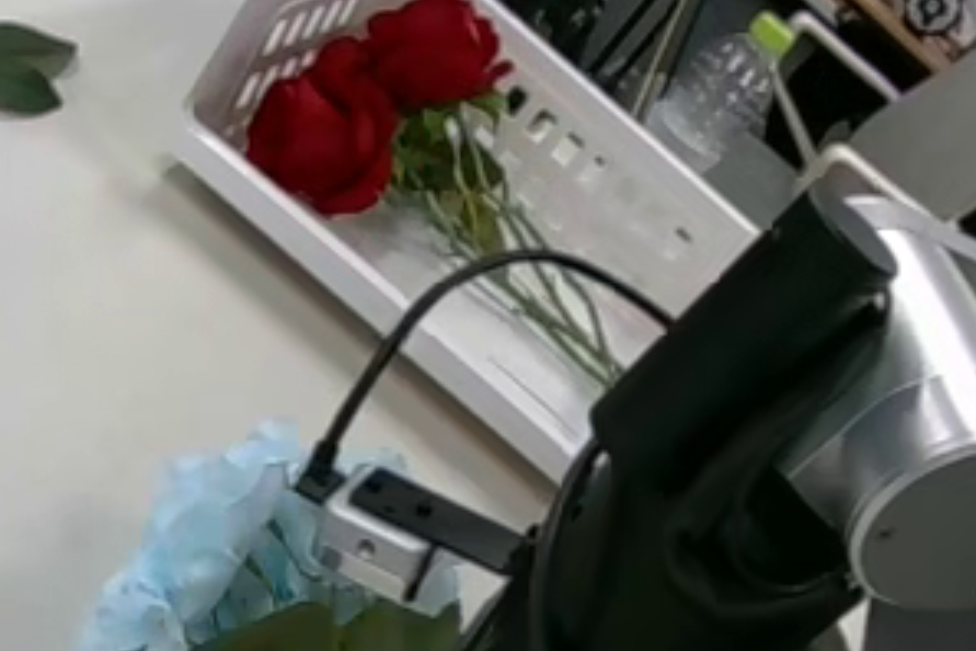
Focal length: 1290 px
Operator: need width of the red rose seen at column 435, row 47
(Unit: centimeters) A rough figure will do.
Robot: Around 8 cm.
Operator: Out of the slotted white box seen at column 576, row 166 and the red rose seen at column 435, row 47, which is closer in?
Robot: The red rose.
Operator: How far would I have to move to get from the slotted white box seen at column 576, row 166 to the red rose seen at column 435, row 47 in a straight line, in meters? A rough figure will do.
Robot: Around 0.16 m.
